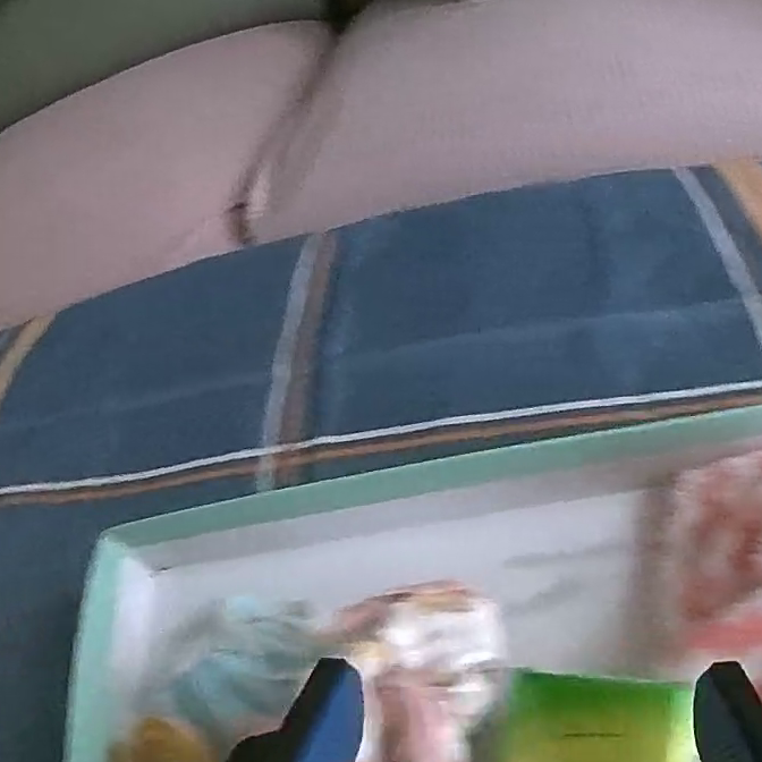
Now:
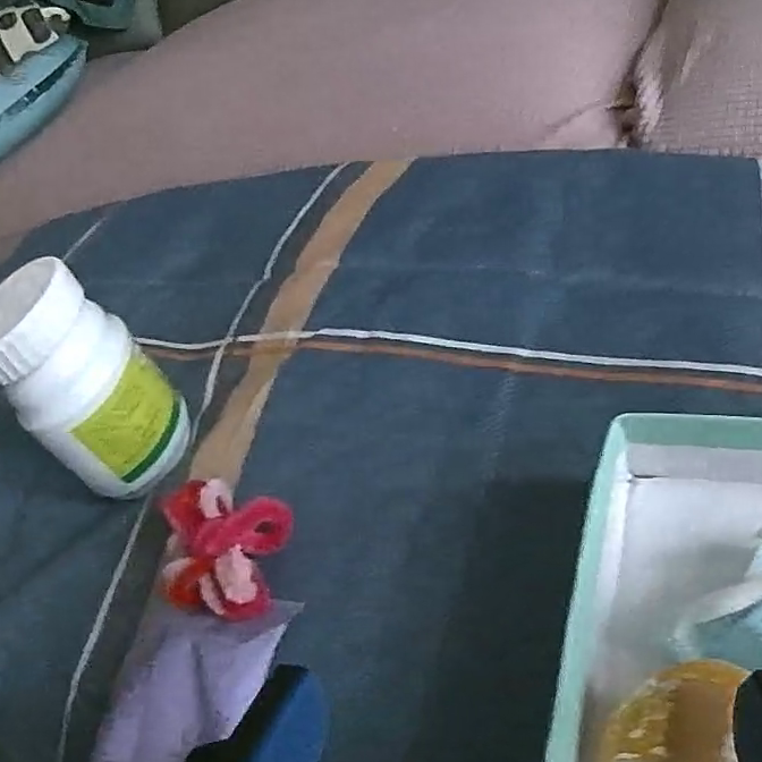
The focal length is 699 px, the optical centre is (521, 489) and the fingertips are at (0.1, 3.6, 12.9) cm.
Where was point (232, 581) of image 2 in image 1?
out of view
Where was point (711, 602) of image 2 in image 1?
[172, 670]
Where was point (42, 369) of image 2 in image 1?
out of view
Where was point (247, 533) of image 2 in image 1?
out of view
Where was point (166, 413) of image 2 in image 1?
out of view
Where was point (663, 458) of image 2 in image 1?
[170, 552]
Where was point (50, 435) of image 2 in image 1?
out of view
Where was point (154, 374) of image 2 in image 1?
out of view
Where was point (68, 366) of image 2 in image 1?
out of view
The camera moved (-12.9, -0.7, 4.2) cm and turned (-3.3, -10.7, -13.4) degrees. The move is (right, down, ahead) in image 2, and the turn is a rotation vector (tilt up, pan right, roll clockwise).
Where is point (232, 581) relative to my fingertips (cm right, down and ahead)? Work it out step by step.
In image 1: out of view, so can't triangulate
Estimated depth ~ 20.6 cm
Right of the camera ~ -9.1 cm
Down from the camera ~ 2.9 cm
From the fingertips = (right, down, depth) - fingertips = (-9.1, 2.9, 20.6) - (0.1, 3.6, 12.9) = (-9.2, -0.7, 7.7) cm
Between the fingers? no
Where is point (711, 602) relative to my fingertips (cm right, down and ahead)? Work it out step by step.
In image 1: (172, 670)
Lens distortion: too large to triangulate
Estimated depth ~ 17.3 cm
Right of the camera ~ 4.9 cm
Down from the camera ~ 2.9 cm
From the fingertips = (right, down, depth) - fingertips = (4.9, 2.9, 17.3) - (0.1, 3.6, 12.9) = (4.8, -0.7, 4.4) cm
Between the fingers? no
